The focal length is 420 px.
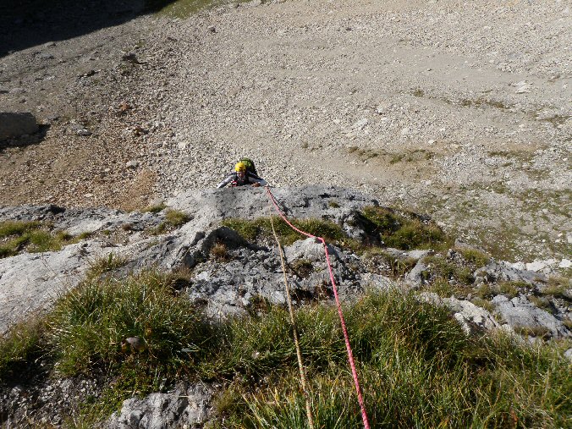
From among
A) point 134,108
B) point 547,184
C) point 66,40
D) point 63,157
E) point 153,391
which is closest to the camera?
point 153,391

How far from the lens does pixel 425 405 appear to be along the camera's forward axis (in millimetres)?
4020

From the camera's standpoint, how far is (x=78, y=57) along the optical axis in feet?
99.1

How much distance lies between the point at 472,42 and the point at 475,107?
8386 millimetres

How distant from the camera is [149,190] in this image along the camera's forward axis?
59.9ft

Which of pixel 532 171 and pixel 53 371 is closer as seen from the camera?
pixel 53 371

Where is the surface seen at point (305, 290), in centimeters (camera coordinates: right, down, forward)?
(34, 136, 748)

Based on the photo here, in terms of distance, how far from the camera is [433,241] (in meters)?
12.4

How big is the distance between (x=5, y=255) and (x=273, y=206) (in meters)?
7.11

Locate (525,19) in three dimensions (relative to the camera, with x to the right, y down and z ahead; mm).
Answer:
(15883, -12941, 27641)

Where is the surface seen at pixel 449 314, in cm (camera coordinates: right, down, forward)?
(232, 141, 591)

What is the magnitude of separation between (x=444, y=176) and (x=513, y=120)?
5.63 m

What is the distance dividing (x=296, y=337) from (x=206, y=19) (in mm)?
37662

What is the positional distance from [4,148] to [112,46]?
1555 cm

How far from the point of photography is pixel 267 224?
424 inches

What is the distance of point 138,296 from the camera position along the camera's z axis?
554 centimetres

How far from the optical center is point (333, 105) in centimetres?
2345

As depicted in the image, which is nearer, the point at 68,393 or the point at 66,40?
the point at 68,393

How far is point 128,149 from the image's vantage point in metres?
21.1

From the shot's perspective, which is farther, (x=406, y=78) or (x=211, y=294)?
(x=406, y=78)

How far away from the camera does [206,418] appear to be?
4562 mm

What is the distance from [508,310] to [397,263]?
2.48m

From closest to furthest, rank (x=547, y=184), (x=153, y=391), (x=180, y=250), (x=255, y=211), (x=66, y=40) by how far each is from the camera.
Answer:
(x=153, y=391), (x=180, y=250), (x=255, y=211), (x=547, y=184), (x=66, y=40)
